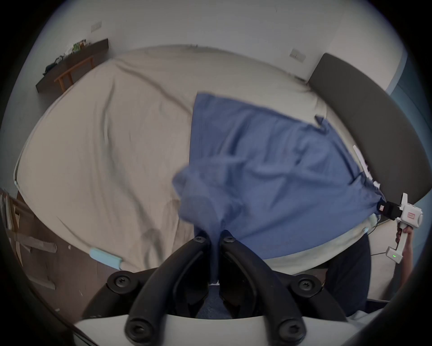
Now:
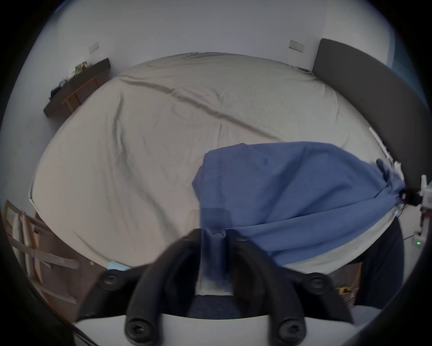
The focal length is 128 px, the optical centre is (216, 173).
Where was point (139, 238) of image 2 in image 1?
[119, 229]
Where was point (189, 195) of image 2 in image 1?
[166, 194]
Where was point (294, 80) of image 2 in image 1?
[286, 90]
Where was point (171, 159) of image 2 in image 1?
[153, 159]
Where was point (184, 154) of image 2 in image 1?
[165, 155]
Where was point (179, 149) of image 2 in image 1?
[161, 149]
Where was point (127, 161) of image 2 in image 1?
[112, 155]
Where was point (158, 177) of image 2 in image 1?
[140, 175]
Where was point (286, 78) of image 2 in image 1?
[278, 87]
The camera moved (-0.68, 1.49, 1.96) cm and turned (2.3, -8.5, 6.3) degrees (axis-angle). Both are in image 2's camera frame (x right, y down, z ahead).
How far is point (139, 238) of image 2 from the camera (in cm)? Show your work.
In image 1: (119, 229)
Lens distortion: too large to triangulate
Depth ≈ 13.0 cm
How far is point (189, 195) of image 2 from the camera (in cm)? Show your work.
In image 1: (166, 194)
Lens distortion: small
With the camera's turn undone = (166, 194) rotated by (-2.3, 8.5, -6.3) degrees = (189, 202)
Parallax in y = 202 - 195 = 7 px, too small to triangulate
Depth ≈ 15.7 cm
